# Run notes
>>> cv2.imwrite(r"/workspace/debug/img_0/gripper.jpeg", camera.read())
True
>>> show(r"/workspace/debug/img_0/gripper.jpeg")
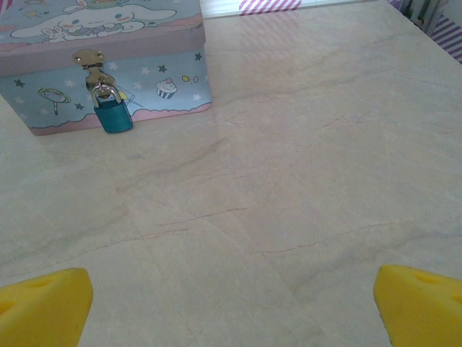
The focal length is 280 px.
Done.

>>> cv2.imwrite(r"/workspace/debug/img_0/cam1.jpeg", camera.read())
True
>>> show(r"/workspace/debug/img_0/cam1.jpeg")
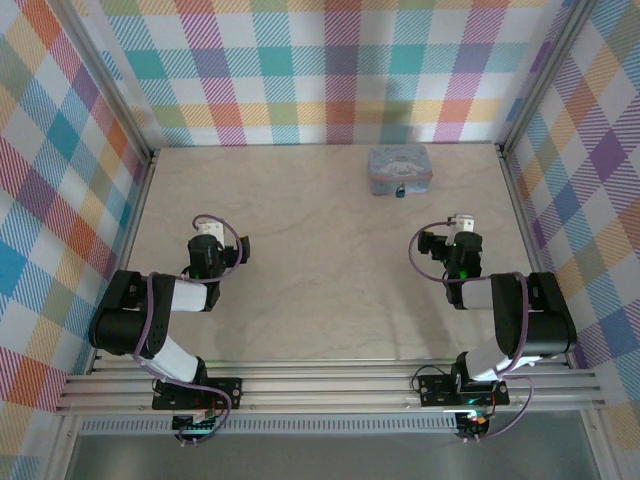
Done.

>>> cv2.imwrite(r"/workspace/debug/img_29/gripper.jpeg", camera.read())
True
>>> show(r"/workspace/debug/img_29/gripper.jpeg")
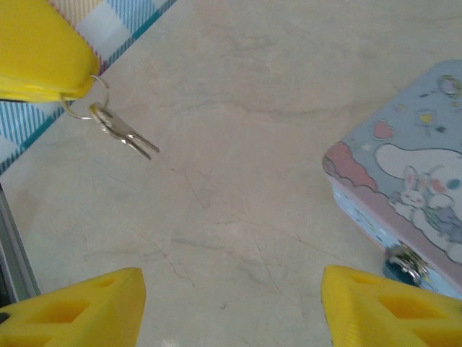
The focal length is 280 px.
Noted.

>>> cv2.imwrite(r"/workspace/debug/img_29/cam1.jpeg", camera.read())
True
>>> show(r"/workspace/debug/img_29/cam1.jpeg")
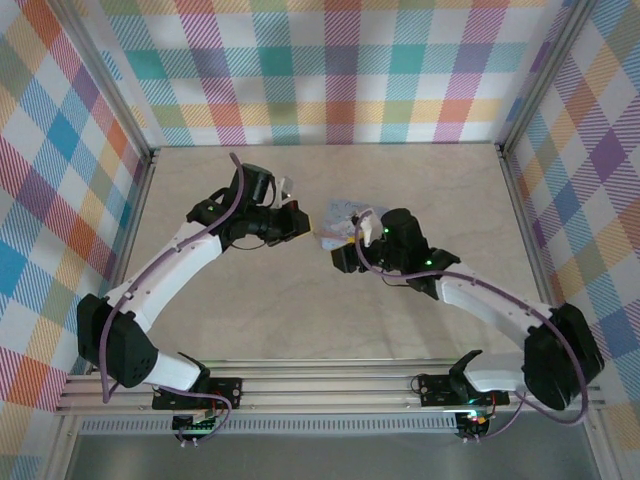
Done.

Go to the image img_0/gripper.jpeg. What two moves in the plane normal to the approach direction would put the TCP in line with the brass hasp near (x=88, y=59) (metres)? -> 0.106 to the left / 0.057 up
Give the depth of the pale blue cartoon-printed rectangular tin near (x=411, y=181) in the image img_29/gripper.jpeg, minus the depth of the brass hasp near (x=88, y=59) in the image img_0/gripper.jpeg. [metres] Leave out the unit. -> -0.030
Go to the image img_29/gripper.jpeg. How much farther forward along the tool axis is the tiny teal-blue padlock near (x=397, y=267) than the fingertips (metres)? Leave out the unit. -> 0.081
